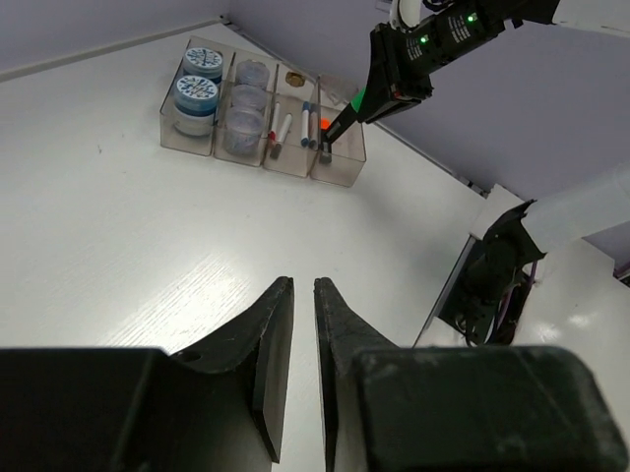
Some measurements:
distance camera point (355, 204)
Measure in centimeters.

63.1 centimeters

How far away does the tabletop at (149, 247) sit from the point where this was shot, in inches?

18.6 inches

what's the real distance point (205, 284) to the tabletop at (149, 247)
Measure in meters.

0.085 meters

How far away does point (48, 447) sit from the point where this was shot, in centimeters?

3.0 centimeters

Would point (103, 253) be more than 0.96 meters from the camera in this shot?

no

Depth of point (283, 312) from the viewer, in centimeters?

12.6 centimeters

